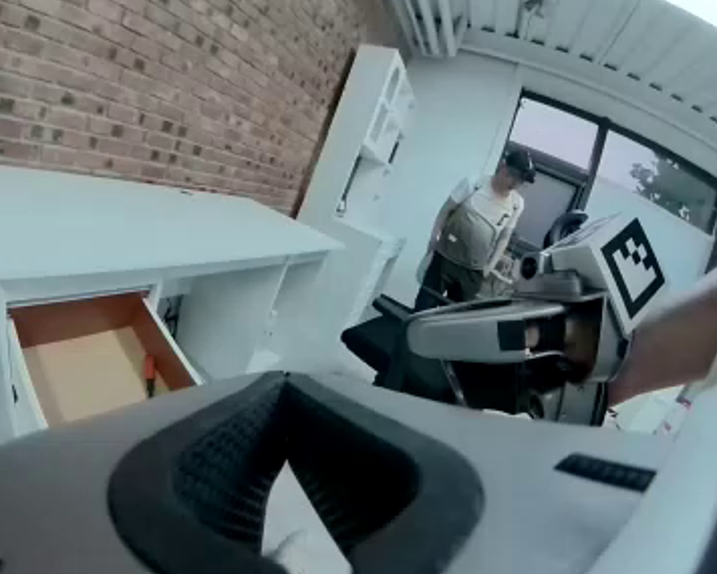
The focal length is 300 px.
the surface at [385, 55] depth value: 166 cm
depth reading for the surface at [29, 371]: 36 cm
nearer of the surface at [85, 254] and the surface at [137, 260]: the surface at [85, 254]
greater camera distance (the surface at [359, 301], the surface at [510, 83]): the surface at [510, 83]
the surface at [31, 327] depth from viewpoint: 36 cm
